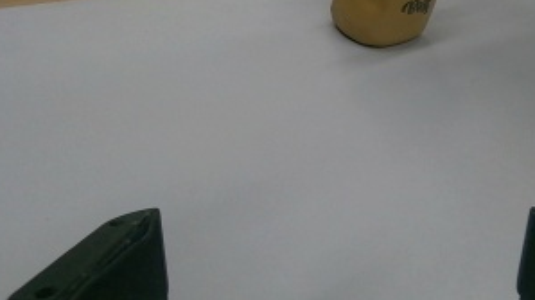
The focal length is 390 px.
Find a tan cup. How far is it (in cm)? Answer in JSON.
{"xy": [379, 13], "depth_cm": 29.5}
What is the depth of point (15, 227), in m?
0.170
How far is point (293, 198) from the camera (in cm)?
19.9
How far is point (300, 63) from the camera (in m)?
0.288
